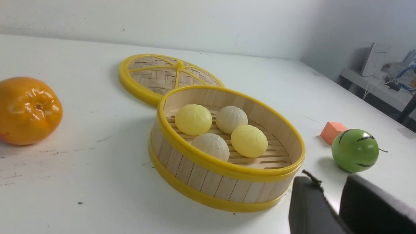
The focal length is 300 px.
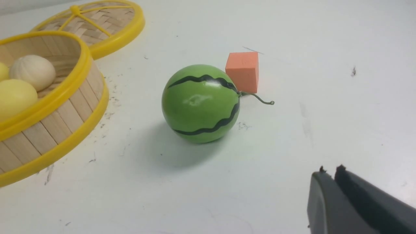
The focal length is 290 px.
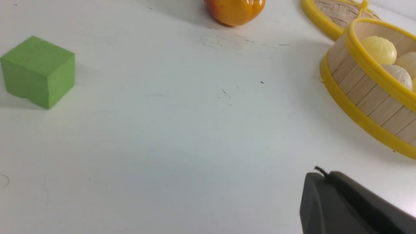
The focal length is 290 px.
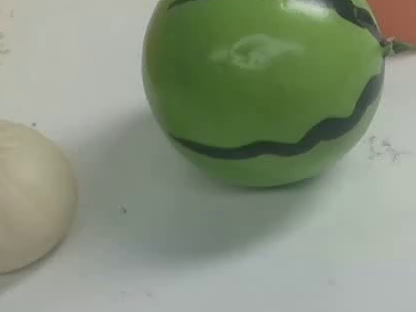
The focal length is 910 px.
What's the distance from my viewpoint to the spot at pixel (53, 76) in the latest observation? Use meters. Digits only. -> 0.362
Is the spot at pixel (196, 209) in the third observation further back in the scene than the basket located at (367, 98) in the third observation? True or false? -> False
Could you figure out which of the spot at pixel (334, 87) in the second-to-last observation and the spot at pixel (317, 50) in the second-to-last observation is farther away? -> spot at pixel (317, 50) in the second-to-last observation
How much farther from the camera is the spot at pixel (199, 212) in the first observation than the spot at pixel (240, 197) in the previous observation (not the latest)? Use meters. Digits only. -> 0.133
